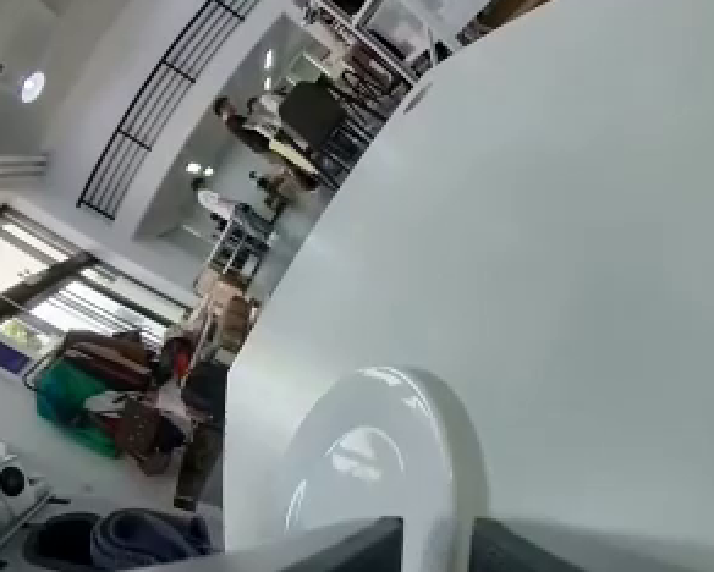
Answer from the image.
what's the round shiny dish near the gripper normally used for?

serving or holding food

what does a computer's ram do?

holds data temporarily while programs run

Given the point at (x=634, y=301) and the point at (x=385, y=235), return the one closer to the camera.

the point at (x=634, y=301)

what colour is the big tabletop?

it's white, with a slightly greyish tint.

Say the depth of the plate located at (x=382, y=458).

approximately 16.4 cm

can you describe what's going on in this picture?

it's a tilted view from a gripper over a smooth tabletop, with a shiny round dish right by the jaws. behind it is a bright room with people in the background, a pile of clothes and bags, and windows off to the left.

